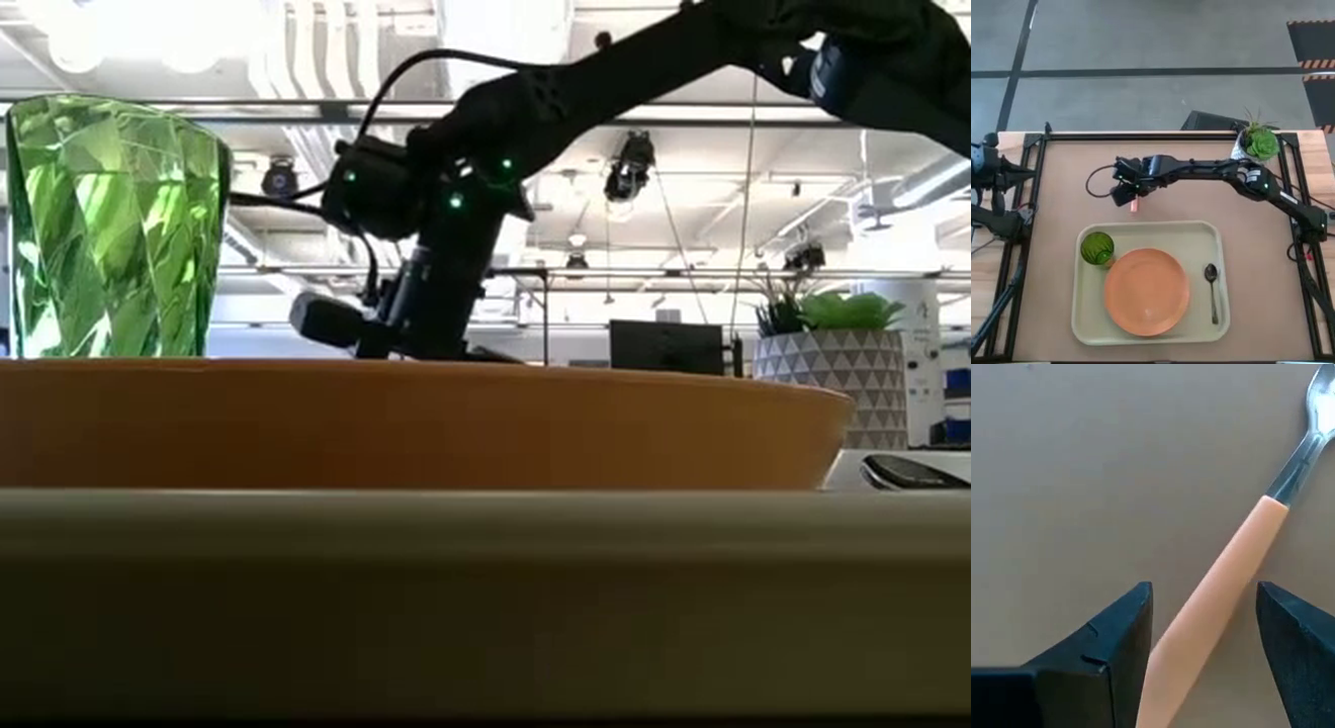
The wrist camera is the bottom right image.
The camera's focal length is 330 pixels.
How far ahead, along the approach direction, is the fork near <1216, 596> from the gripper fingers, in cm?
0.9
